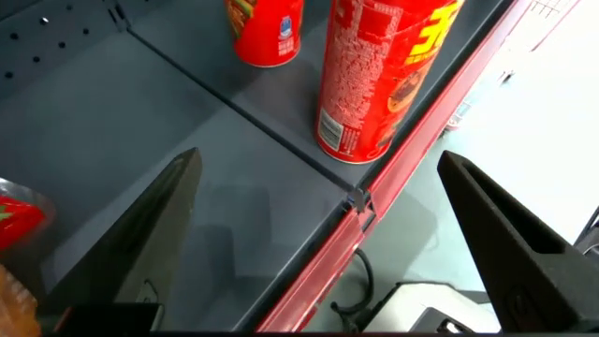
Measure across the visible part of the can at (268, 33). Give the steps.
Physical span ~ 5.9 cm
Opposite edges: (234, 33), (299, 33)
Span in pixels = 299 - 234 = 65 px
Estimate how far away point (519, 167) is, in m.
1.35
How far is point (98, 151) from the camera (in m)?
0.25
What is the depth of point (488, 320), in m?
0.90
